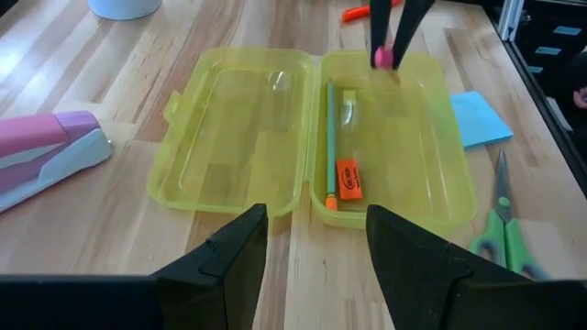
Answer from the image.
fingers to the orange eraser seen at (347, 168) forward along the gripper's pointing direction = 18.3 cm
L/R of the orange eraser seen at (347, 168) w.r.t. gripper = Right
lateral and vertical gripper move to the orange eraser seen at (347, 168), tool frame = 4.1 cm to the right, then 4.6 cm down
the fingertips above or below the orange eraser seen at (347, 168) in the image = Below
